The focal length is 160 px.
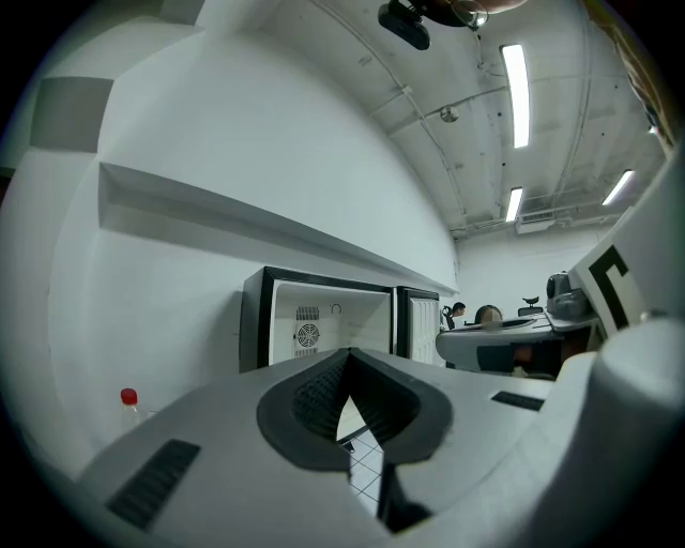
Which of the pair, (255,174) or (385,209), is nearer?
(255,174)

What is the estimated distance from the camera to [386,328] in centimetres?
49.6

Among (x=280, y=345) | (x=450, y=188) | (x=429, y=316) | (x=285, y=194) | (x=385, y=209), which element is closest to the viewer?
(x=280, y=345)

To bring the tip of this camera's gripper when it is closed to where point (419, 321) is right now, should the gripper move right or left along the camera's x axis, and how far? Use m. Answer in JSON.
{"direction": "right", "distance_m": 0.270}

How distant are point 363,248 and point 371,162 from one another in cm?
74.0

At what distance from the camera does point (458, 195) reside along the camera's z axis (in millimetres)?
2346

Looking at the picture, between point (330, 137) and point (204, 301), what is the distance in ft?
3.30

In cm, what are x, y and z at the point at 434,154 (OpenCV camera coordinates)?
(118.2, -154.3, 167.5)

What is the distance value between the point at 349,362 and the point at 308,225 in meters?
0.58

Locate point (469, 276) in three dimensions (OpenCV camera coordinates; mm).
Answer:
(3302, 116, 3623)

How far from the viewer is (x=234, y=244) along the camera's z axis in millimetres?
534

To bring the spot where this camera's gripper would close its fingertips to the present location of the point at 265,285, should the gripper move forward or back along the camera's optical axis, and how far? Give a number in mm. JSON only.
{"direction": "forward", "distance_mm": 168}

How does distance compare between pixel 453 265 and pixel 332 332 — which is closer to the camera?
pixel 332 332

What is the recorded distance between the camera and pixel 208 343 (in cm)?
42.4

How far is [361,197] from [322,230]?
1.327ft

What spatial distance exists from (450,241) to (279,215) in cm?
383.2

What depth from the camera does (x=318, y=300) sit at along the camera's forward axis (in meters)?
0.57

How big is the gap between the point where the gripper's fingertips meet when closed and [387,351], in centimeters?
43.6

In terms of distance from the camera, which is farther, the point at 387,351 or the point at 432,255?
the point at 432,255

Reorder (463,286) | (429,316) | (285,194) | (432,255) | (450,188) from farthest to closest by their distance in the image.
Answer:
(463,286) → (450,188) → (432,255) → (429,316) → (285,194)

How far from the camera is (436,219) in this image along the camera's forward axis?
241.3 centimetres

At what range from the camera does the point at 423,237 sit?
1680 millimetres

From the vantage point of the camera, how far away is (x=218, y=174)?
0.38 metres

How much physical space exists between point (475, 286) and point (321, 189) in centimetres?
454.6

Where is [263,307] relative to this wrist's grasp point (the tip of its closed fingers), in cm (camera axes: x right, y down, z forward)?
(-15.1, 1.0, 16.0)

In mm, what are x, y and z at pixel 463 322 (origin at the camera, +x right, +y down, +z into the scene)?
(1139, 479, 1287)

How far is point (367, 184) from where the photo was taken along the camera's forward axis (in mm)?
966
